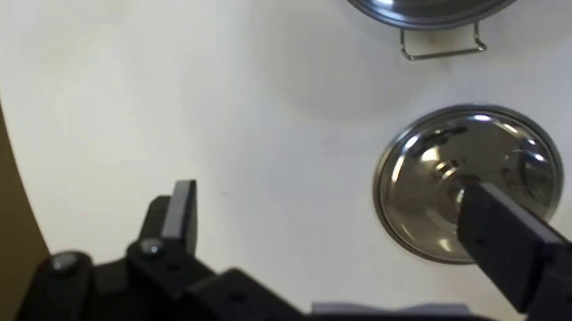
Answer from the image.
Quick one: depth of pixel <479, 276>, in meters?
Approximately 0.30 meters.

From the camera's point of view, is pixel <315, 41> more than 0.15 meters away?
yep

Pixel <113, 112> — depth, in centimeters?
Its depth is about 27 centimeters.

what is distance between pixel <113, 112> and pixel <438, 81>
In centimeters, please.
18 centimeters

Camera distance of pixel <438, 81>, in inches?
I'd say 10 inches.

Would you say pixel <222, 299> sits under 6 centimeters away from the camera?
nope

